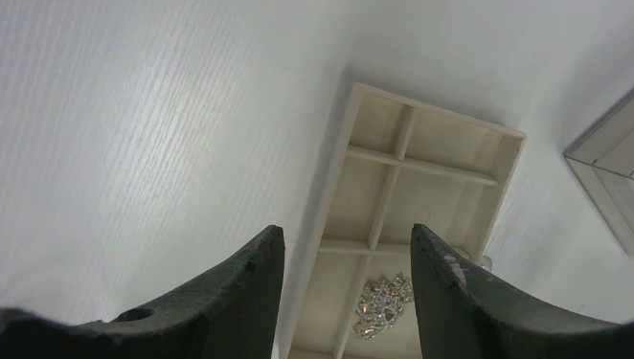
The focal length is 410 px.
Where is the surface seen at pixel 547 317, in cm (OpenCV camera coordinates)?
(3.8, 2.3, 6.6)

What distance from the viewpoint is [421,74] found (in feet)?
0.986

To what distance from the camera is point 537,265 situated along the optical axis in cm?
35.6

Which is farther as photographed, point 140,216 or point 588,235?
point 588,235

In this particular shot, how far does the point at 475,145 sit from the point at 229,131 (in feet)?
0.618

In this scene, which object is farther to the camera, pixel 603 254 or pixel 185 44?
pixel 603 254

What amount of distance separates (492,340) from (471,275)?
32 millimetres

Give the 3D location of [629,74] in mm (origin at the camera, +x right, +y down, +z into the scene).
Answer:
(256, -87, 317)

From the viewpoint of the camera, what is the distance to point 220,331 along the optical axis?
0.249 ft

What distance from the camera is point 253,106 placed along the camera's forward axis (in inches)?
11.63

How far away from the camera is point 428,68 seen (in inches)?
11.81

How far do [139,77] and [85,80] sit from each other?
0.033 m

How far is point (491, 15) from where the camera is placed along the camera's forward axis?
29.4cm

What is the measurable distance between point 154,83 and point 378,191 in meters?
0.177

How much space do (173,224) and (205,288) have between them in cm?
23.6

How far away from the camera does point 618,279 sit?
37.0 cm

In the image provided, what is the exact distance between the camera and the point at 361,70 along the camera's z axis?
0.971ft

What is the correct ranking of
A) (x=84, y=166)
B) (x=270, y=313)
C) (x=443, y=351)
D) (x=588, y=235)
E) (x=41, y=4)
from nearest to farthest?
1. (x=443, y=351)
2. (x=270, y=313)
3. (x=41, y=4)
4. (x=84, y=166)
5. (x=588, y=235)

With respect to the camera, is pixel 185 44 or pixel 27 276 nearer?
pixel 185 44

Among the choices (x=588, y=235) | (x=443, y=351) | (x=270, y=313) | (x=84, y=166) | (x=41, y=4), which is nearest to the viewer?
(x=443, y=351)

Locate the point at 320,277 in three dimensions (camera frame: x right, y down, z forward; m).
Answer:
(0.003, 0.079, 0.336)

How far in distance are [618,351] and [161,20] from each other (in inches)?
11.65

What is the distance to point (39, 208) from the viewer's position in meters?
0.300
